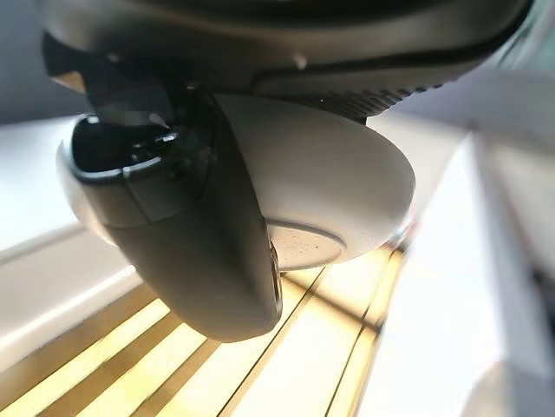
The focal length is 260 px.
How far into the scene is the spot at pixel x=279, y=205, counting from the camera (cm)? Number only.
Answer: 8.1
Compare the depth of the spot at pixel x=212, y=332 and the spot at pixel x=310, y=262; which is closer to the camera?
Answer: spot at pixel x=212, y=332
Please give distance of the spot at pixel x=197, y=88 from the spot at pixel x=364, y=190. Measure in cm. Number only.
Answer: 5.6
